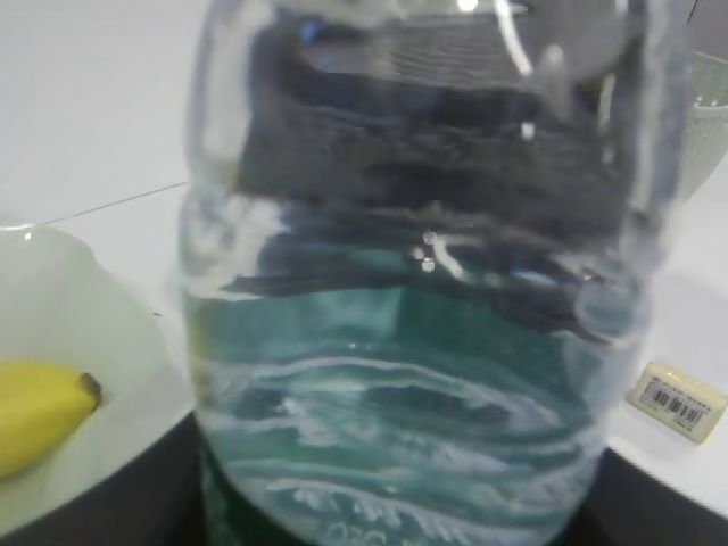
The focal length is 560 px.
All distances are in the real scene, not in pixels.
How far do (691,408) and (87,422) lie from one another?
22.8 cm

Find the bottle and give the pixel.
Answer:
(421, 286)

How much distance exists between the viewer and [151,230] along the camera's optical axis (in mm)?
325

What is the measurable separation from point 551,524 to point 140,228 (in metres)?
0.296

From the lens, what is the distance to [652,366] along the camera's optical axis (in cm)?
24.1

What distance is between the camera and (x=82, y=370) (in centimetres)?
19.3

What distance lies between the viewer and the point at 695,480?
221mm

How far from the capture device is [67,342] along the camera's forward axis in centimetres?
20.3

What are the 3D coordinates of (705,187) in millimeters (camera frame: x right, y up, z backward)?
(279, 55, -461)

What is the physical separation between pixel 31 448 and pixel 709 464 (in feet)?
0.820

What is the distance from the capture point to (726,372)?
27.6cm

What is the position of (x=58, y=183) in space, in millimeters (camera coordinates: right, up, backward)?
(-193, 45, -357)

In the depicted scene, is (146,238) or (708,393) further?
(146,238)

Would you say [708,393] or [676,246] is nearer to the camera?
[708,393]

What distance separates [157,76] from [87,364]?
407 mm

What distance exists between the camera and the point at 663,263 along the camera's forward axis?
1.169 ft

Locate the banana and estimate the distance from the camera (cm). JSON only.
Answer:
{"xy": [40, 411], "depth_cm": 17.2}

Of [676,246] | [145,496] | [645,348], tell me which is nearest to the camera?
[145,496]

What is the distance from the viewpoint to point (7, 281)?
0.723 feet
